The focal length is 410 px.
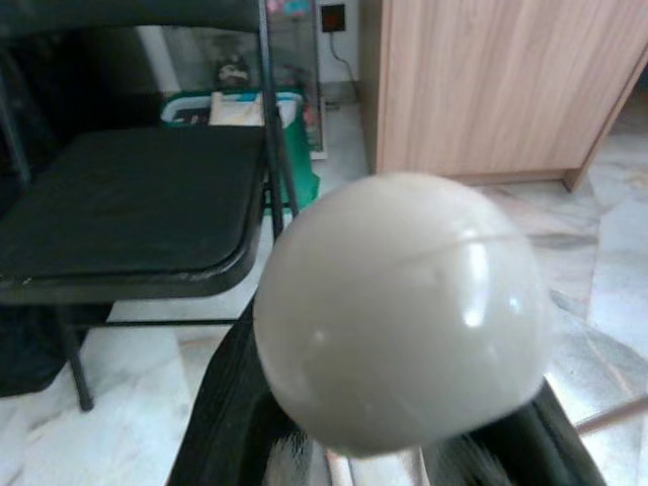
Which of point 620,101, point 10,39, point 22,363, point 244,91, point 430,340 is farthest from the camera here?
point 244,91

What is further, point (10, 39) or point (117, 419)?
point (117, 419)

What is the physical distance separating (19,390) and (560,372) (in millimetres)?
1109

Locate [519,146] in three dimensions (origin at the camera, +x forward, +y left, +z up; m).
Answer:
(1.048, -0.491, 0.258)

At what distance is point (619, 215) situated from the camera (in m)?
1.11

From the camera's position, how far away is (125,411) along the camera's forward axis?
32.20 inches

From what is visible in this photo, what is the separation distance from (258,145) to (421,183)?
2.253 feet

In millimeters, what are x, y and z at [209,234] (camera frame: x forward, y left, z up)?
(556, 163, 16)

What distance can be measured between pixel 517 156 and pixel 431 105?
299 mm

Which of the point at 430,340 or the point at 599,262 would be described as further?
the point at 599,262

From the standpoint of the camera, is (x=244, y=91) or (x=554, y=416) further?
(x=244, y=91)

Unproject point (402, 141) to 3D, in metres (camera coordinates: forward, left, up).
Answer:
(1.020, -0.184, 0.263)

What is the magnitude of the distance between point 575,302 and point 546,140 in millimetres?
411

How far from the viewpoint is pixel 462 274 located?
59 millimetres

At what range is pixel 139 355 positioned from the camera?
89.4 cm

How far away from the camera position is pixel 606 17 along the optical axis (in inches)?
32.41

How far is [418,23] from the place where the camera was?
2.669 feet

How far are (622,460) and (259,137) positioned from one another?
2.846ft

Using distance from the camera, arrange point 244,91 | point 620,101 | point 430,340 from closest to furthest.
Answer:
1. point 430,340
2. point 620,101
3. point 244,91

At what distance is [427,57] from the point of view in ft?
2.84

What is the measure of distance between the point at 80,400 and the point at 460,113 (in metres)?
1.03

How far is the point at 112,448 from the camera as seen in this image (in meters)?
0.78

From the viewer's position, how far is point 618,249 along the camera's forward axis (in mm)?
1033
